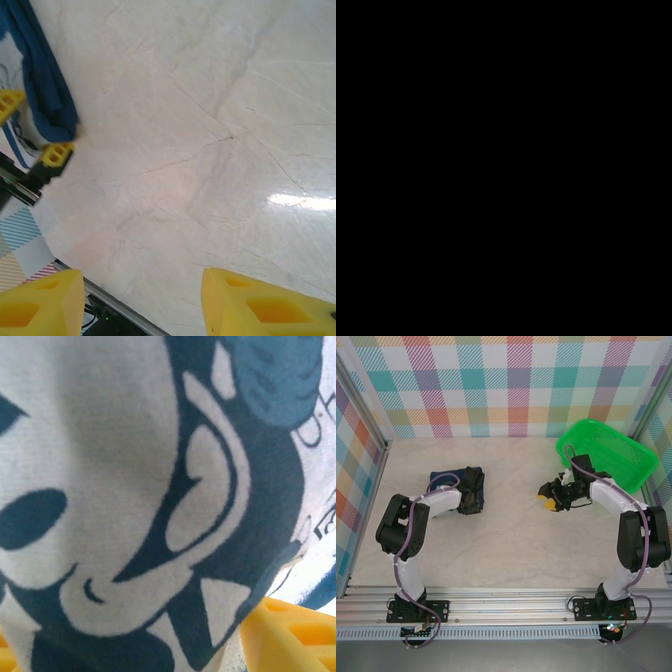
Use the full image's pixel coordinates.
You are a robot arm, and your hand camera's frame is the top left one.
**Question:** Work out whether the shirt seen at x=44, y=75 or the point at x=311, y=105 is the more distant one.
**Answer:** the shirt seen at x=44, y=75

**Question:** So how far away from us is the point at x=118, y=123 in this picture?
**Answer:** 26.4 cm

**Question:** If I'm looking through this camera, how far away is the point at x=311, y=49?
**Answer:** 13.8 cm

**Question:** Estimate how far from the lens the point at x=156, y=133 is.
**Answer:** 23.5 cm

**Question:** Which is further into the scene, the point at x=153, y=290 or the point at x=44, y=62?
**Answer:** the point at x=153, y=290

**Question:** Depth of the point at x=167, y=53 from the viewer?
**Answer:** 19.2 cm

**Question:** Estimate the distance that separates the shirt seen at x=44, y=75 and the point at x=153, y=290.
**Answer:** 28.6 cm

